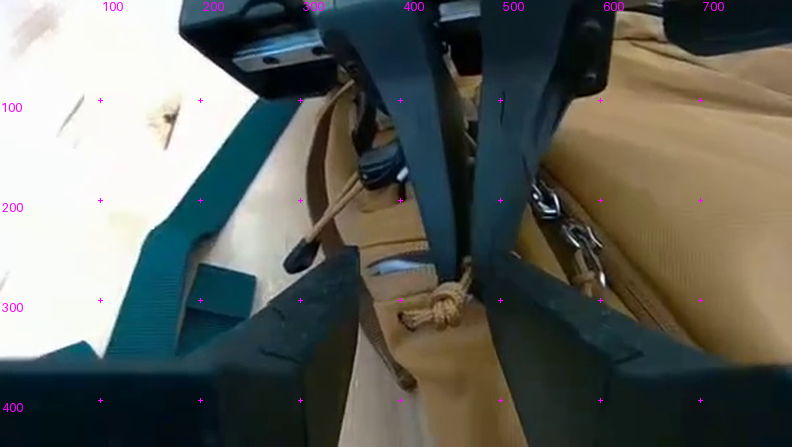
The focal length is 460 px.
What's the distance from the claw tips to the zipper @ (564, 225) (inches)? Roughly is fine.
approx. 3 in
